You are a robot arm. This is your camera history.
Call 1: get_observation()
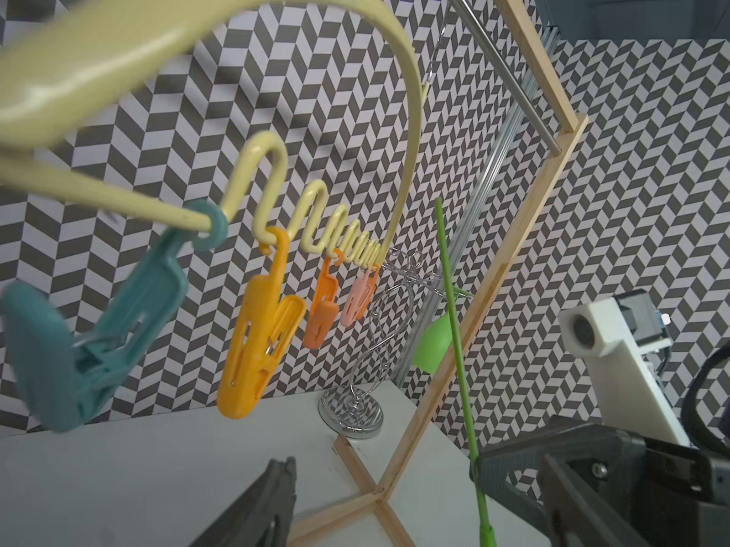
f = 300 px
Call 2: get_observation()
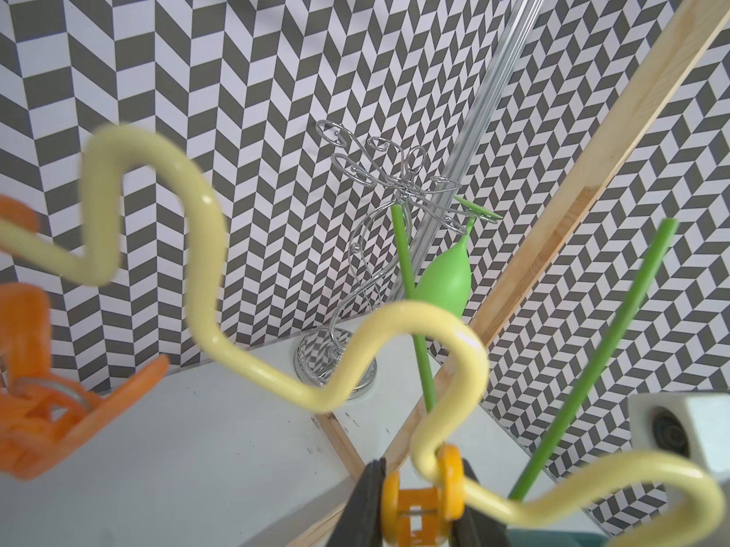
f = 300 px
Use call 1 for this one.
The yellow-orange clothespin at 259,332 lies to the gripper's left.
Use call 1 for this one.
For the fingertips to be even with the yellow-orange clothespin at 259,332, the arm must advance 4.8 centimeters.
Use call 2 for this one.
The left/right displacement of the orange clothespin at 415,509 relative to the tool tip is 0.3 centimeters right.
